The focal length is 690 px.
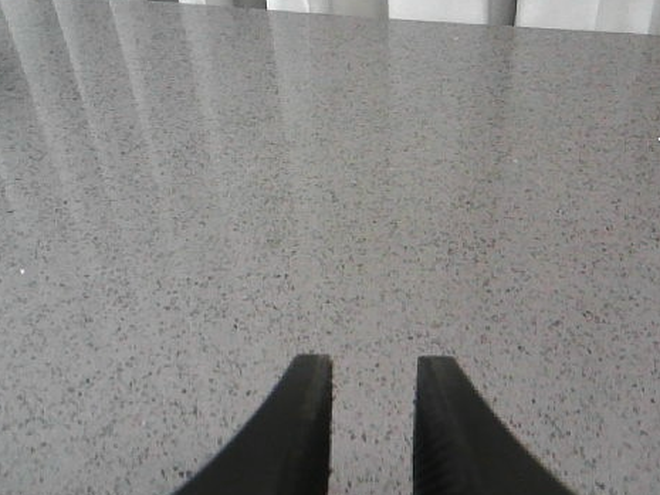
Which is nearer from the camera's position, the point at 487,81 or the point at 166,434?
the point at 166,434

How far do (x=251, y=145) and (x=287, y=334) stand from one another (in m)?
0.19

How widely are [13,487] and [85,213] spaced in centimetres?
19.9

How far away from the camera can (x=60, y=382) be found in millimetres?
372

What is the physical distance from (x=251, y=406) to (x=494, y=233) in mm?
185

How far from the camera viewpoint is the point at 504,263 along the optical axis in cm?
41.0

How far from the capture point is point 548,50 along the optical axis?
1.986ft

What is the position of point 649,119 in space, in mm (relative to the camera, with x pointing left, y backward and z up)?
(-242, -513, 97)

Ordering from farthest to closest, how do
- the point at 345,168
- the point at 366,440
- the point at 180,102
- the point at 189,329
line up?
the point at 180,102
the point at 345,168
the point at 189,329
the point at 366,440

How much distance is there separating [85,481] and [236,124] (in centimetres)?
30.3

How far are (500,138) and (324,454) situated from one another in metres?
0.44

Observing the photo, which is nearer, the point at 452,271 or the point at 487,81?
the point at 452,271

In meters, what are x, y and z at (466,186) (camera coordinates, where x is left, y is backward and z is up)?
(-0.093, -0.468, 0.042)

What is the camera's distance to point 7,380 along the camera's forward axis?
1.233ft

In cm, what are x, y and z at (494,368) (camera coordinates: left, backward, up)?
(-8.5, -35.3, -6.2)

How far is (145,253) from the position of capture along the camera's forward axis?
1.454 ft

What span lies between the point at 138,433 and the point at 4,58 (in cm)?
46.5

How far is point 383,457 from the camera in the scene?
322mm

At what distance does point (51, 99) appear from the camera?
0.60 m

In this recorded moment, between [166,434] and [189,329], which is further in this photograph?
[189,329]

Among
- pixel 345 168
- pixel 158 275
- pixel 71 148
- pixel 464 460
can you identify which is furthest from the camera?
pixel 71 148

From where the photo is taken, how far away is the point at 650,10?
0.60 metres

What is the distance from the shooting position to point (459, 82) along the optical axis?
575 millimetres
